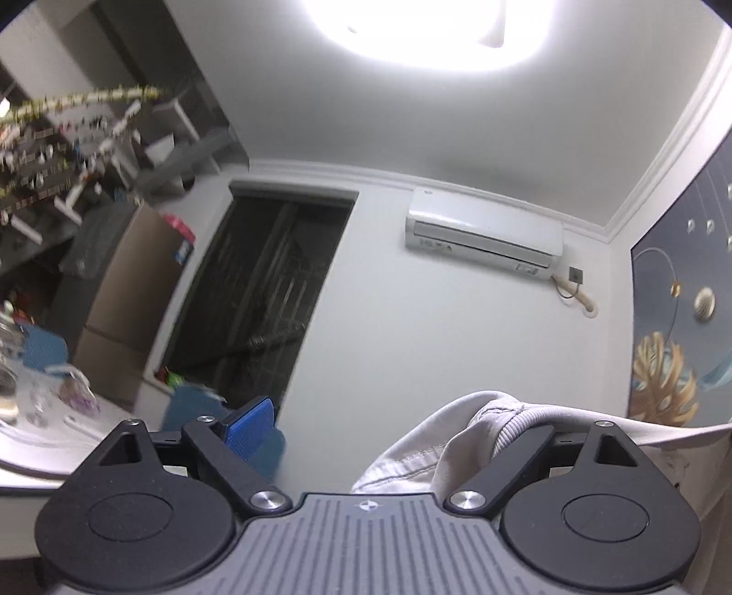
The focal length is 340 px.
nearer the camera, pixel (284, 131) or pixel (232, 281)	pixel (284, 131)
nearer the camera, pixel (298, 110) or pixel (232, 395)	pixel (298, 110)
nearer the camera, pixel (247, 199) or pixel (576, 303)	pixel (576, 303)
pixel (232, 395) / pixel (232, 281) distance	2.3 feet
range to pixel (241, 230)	6.9 feet
